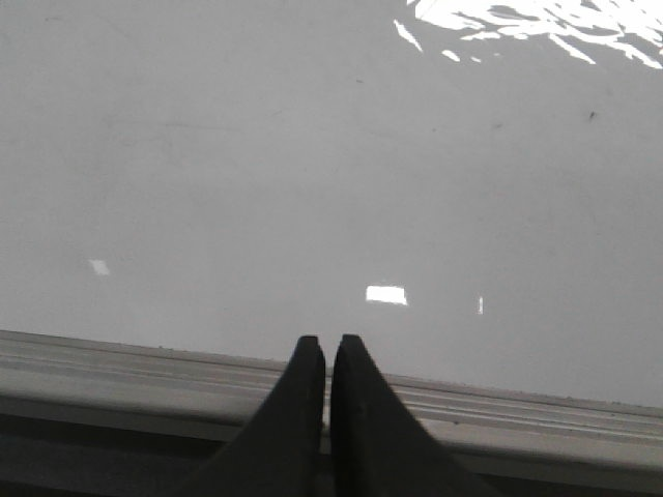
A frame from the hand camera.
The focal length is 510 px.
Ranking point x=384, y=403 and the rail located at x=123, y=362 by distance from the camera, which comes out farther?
Looks like the rail located at x=123, y=362.
